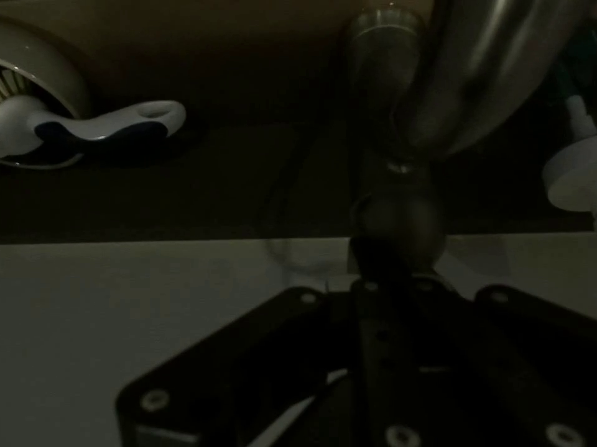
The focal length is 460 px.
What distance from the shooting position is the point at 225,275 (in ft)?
1.179

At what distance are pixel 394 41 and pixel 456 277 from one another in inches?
6.75

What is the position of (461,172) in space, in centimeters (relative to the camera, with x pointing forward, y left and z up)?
(35.0, -12.4, 3.9)

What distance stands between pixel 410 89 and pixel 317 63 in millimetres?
214

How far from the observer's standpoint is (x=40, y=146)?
35.8 cm

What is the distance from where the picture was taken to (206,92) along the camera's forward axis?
0.368m

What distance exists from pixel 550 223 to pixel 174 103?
0.964 ft

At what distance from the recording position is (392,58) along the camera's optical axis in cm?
26.1

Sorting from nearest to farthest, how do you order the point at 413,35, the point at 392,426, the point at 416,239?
the point at 392,426 < the point at 416,239 < the point at 413,35

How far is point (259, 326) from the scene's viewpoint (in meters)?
0.108

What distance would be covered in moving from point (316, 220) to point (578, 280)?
19.1 centimetres

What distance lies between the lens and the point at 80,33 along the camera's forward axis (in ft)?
1.060

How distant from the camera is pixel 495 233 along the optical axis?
1.131 feet

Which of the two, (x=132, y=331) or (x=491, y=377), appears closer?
(x=491, y=377)

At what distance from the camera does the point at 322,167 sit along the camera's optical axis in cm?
37.4

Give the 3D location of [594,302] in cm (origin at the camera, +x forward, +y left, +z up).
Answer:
(31.8, -20.4, -5.4)

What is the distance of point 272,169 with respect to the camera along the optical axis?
1.244ft

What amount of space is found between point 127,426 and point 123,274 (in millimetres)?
313

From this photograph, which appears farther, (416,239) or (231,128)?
(231,128)

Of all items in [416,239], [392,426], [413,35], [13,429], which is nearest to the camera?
[392,426]

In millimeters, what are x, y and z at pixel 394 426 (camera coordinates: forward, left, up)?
(71, -15, -32)

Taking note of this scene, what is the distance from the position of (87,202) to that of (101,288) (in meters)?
0.078

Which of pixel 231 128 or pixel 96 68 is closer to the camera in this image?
pixel 96 68
